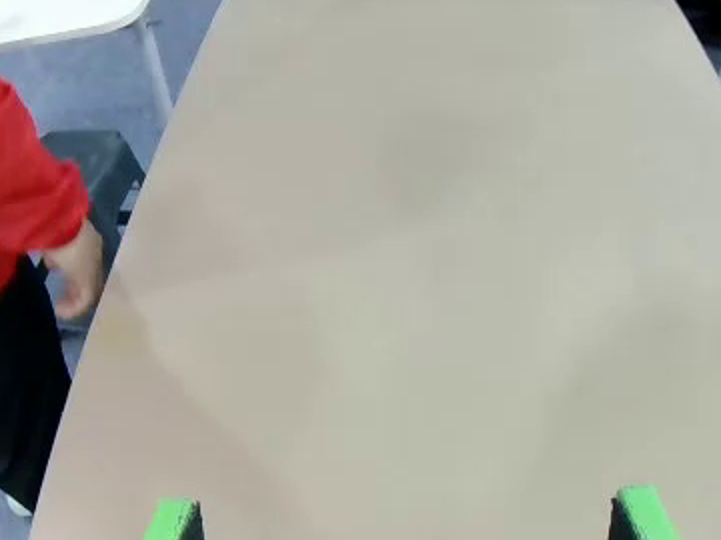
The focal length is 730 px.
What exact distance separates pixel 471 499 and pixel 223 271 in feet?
0.903

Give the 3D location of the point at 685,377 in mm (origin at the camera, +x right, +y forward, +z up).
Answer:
(234, 484, -76)

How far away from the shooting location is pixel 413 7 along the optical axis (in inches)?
34.04

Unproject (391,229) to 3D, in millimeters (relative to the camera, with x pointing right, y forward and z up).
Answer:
(25, 603, 34)

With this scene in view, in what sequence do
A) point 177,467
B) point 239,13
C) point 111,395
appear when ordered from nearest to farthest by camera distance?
point 177,467, point 111,395, point 239,13

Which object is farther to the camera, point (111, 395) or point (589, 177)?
point (589, 177)

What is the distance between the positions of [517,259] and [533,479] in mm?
192

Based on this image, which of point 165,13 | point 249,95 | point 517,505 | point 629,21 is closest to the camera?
point 517,505

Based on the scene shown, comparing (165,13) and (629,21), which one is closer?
(629,21)

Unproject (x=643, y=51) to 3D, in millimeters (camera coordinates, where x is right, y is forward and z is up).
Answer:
(325, 776, 259)

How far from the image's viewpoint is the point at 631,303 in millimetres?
533

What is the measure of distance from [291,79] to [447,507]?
50.7cm

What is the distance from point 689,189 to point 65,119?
7.351 feet

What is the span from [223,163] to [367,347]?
0.261 metres

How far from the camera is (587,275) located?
55.4cm

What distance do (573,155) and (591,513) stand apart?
1.154ft

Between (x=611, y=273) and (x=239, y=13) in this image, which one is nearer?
(x=611, y=273)

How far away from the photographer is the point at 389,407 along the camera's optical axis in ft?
1.601

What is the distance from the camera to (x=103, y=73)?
253.7 centimetres

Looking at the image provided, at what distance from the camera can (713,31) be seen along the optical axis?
251.4 centimetres

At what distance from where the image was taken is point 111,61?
2.598m

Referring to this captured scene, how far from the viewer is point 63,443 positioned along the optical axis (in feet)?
1.594

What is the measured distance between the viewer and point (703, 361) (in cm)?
49.1
